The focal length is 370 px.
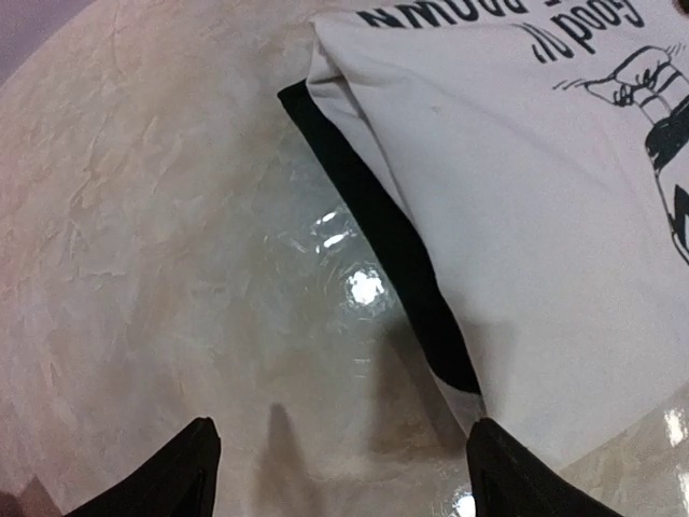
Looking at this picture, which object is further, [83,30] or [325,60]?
[83,30]

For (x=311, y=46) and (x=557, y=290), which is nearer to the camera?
(x=557, y=290)

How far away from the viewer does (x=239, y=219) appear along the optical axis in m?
0.165

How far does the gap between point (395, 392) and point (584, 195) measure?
4.04 inches

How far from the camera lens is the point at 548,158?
103 millimetres

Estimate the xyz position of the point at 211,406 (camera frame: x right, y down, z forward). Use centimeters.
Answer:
(-5.9, 7.0, 14.9)

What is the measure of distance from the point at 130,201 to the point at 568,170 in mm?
203

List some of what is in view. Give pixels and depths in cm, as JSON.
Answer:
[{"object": "T-shirt", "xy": [538, 215], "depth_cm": 10.0}]

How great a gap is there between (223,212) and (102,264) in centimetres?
7.9

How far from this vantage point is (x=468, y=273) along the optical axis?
102 mm

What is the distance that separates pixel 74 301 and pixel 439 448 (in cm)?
20.3

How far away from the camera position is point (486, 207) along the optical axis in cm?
10.3

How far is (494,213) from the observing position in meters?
0.102

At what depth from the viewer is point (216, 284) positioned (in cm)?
16.0

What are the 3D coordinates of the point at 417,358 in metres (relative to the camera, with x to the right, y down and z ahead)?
(0.031, 0.043, 0.142)

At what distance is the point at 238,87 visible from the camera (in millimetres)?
181

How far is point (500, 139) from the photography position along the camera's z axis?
0.106 m

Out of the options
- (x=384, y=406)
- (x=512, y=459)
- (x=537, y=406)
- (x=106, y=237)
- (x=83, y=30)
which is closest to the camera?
(x=512, y=459)
